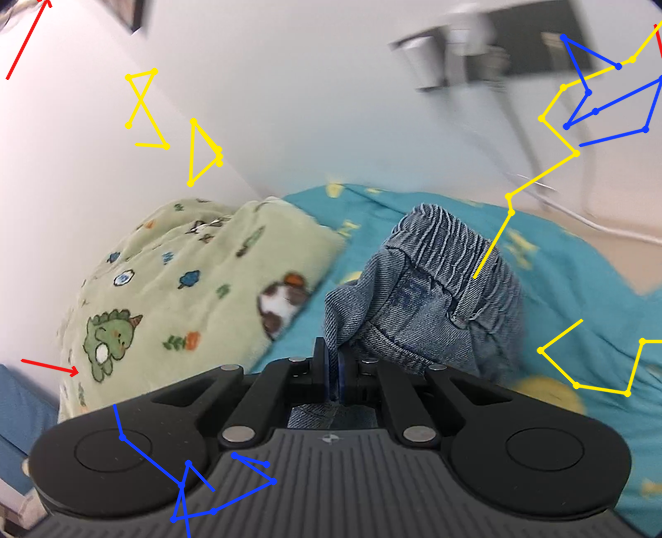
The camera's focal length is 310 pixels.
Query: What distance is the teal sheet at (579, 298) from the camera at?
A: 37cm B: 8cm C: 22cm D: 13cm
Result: C
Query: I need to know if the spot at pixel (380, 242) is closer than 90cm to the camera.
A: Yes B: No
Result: A
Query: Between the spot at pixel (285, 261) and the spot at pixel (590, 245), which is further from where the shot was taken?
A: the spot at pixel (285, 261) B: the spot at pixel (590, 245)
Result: A
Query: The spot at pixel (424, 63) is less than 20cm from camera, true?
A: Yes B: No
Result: B
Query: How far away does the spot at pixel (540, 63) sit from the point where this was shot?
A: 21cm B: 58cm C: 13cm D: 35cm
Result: A
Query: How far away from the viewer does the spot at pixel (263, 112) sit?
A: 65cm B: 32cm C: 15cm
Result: A
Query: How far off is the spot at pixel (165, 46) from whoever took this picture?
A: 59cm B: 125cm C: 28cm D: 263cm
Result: A
